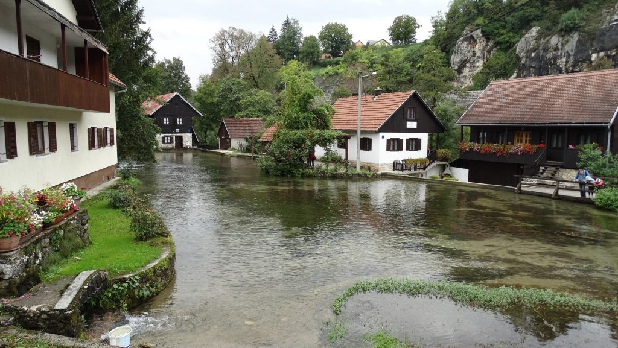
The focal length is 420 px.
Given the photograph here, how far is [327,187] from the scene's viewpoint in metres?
24.0

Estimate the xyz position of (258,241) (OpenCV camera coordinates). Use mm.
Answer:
(-1490, 1975, 12320)

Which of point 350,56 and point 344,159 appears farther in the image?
point 350,56

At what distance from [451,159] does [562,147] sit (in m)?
11.0

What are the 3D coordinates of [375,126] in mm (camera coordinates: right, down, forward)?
(4894, -3455, 30938)

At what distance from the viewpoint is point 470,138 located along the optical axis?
30.1 metres

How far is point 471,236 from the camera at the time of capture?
13.2 meters

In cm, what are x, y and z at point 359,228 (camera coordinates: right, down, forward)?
(169, 182, 1413)

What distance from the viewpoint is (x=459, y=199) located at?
20.1 m

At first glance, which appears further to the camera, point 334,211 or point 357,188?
point 357,188

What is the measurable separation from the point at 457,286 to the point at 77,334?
6.98m

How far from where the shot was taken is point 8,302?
20.5 feet

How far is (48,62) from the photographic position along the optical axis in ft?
51.1

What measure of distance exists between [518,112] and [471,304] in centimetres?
2171

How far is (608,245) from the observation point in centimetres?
1224

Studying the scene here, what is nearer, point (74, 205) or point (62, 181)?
point (74, 205)

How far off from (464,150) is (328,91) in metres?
46.4

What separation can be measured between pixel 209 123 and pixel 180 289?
59968 millimetres

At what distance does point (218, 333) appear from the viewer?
6.78 meters

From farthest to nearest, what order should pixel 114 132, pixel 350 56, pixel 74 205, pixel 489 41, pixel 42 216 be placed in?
pixel 350 56 → pixel 489 41 → pixel 114 132 → pixel 74 205 → pixel 42 216

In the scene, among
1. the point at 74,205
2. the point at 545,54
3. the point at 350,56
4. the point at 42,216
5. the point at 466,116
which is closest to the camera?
the point at 42,216

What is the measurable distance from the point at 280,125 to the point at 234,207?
580 inches

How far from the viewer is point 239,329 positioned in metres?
6.93
